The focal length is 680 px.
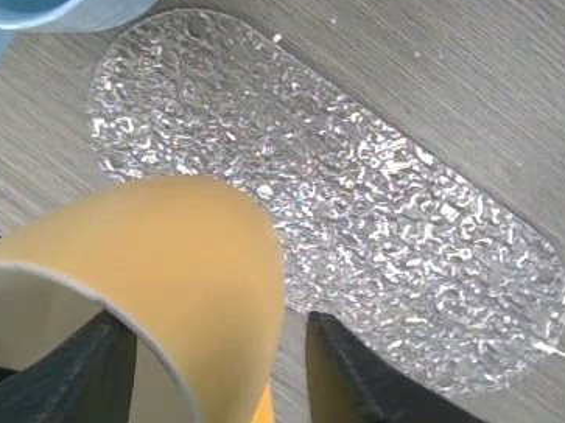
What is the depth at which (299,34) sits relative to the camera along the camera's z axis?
1.131 feet

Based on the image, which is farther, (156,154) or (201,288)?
(156,154)

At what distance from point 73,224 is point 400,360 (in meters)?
0.290

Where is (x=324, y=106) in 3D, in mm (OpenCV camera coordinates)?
(21, -54, 355)

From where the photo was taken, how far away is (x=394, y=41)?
343 mm

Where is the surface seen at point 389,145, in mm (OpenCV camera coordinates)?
(55, -34, 359)

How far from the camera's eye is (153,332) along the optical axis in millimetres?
126

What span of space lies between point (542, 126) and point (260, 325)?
0.242 metres

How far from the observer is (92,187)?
378mm

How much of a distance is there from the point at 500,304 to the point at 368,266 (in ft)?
0.252

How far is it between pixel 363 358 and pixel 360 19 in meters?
0.263

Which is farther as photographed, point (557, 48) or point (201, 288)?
point (557, 48)

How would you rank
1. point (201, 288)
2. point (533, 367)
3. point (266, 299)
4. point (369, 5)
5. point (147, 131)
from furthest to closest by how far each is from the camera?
point (533, 367), point (147, 131), point (369, 5), point (266, 299), point (201, 288)

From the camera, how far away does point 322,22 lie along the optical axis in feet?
1.121

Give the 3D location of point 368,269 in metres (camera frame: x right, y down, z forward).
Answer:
(0.047, 0.033, 0.383)

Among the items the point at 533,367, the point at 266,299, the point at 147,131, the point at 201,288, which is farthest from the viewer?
the point at 533,367

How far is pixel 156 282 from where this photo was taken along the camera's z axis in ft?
0.452

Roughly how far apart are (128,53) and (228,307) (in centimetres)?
23.5

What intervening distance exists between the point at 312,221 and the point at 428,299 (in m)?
0.080

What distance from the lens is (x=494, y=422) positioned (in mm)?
411

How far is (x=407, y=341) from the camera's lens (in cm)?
39.7

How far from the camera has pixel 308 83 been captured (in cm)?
35.1
